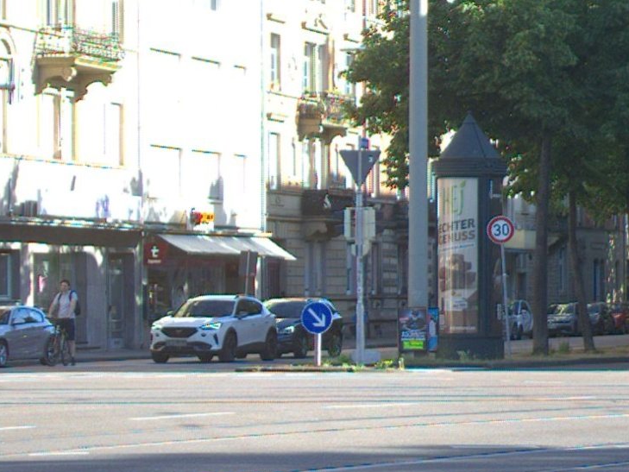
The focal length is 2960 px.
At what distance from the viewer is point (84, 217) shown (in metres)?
79.2

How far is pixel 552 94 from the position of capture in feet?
221

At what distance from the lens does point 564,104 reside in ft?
222

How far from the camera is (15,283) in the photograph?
77.6 metres

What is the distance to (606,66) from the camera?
70.4 metres

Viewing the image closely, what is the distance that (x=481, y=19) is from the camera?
6886 centimetres

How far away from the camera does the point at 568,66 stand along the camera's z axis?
67565 millimetres

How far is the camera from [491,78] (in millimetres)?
68529
